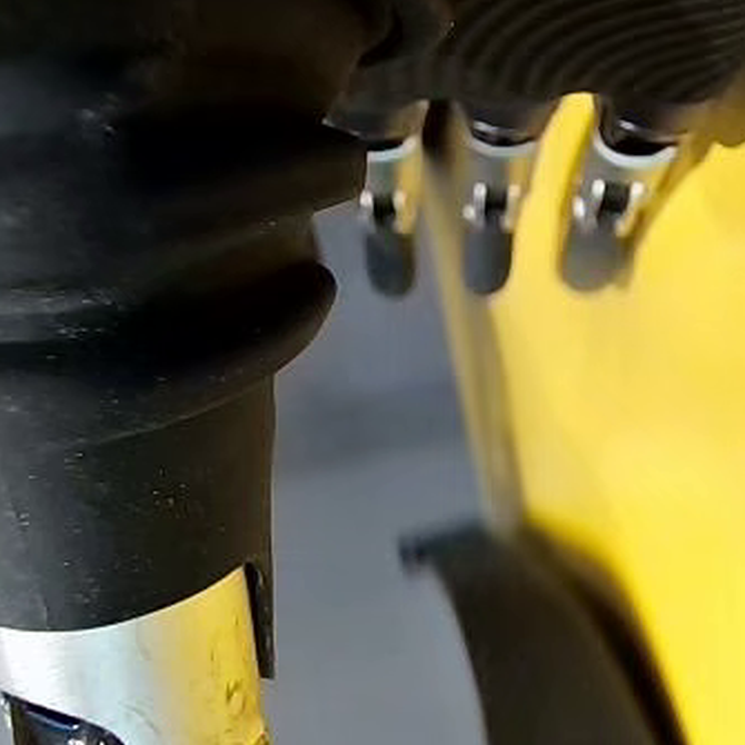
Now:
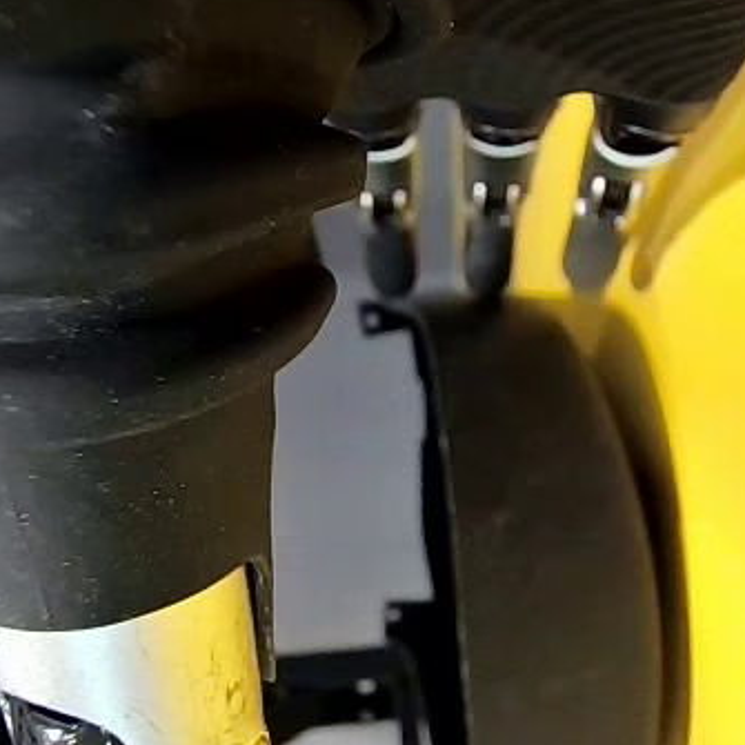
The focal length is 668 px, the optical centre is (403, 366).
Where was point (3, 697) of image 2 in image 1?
on the gripper
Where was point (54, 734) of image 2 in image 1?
on the gripper
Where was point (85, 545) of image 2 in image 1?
on the gripper
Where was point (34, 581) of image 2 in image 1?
on the gripper
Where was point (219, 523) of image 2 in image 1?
on the gripper
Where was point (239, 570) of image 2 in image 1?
on the gripper
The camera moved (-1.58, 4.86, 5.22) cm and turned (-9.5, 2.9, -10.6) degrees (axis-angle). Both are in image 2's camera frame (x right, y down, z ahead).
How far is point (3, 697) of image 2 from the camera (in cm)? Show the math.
In image 1: it moves with the camera, so can't triangulate
Estimated depth: about 8.0 cm
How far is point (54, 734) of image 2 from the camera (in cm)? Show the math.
In image 1: it moves with the camera, so can't triangulate
Estimated depth: about 7.9 cm
